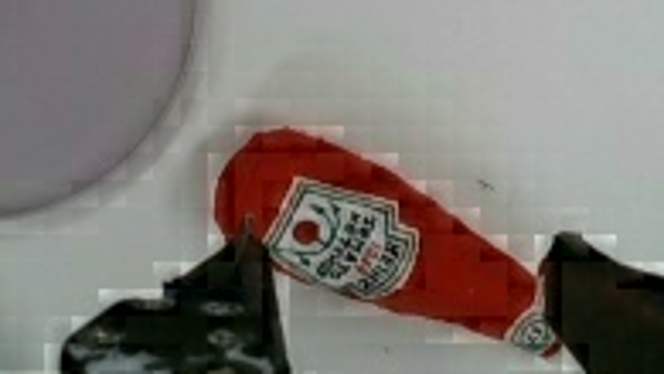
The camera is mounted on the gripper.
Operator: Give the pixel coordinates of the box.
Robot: Box not found.
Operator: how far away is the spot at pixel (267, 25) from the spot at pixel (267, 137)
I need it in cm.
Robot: 5.6 centimetres.
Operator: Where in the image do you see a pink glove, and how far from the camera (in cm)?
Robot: Not in view.
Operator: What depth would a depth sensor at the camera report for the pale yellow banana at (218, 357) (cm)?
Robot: Can't see any pale yellow banana.
